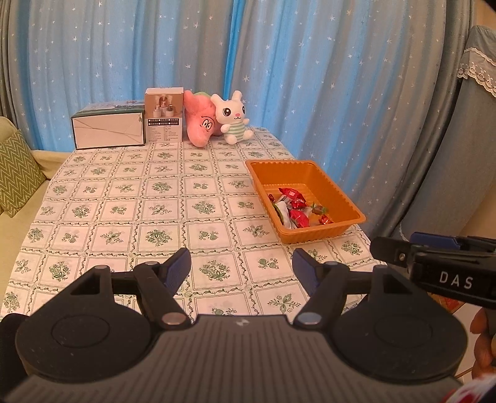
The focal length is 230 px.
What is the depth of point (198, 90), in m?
0.907
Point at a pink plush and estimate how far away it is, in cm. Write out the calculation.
Pixel: (202, 123)
Opposite edges: (185, 120), (215, 115)
Size in the image = sqrt((215 - 185)^2 + (120 - 115)^2) = 30 px
Physical size: about 10.9 cm
Depth = focal length * physical size / size in the image = 230 * 10.9 / 30 = 83.6 cm
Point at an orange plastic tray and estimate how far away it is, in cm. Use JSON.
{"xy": [271, 175], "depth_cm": 63.2}
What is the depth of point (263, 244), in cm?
46.1
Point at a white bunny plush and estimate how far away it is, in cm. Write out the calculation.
Pixel: (229, 112)
Opposite edges: (217, 121), (245, 112)
Size in the image = sqrt((245 - 217)^2 + (121 - 112)^2) = 29 px
Physical size: about 10.3 cm
Depth = focal length * physical size / size in the image = 230 * 10.3 / 29 = 81.7 cm
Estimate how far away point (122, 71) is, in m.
0.872
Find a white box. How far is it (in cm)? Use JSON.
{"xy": [162, 102], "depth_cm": 70.3}
